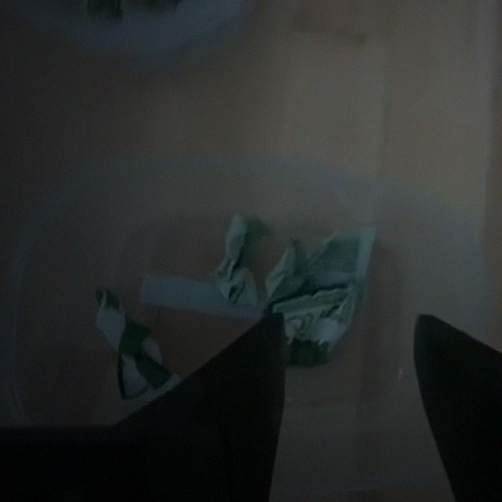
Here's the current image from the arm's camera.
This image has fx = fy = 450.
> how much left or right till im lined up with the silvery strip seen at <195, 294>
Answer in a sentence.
The TCP must translate sideways to align with the silvery strip seen at <195, 294>, by 59 mm to the left.
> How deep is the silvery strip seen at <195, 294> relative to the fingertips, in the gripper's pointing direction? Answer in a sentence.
In the pointing direction, the distance still to close between the jaws and the silvery strip seen at <195, 294> is 78 mm.
